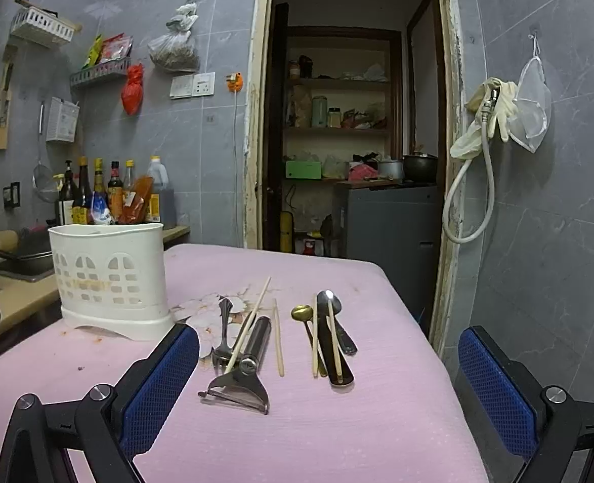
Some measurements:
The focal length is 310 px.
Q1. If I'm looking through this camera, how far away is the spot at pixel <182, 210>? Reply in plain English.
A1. In camera coordinates, the spot at pixel <182, 210> has a depth of 1.058 m.

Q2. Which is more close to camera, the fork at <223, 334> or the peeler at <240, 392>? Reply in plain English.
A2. Of the fork at <223, 334> and the peeler at <240, 392>, the camera is closer to the peeler.

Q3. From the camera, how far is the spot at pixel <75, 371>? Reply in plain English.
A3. The spot at pixel <75, 371> is at a depth of 0.237 m.

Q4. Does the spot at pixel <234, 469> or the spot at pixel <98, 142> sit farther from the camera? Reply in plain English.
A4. Of the spot at pixel <234, 469> and the spot at pixel <98, 142>, the more remote from the camera is the spot at pixel <98, 142>.

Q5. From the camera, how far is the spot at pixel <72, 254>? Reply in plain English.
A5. The camera is separated from the spot at pixel <72, 254> by 0.305 m.

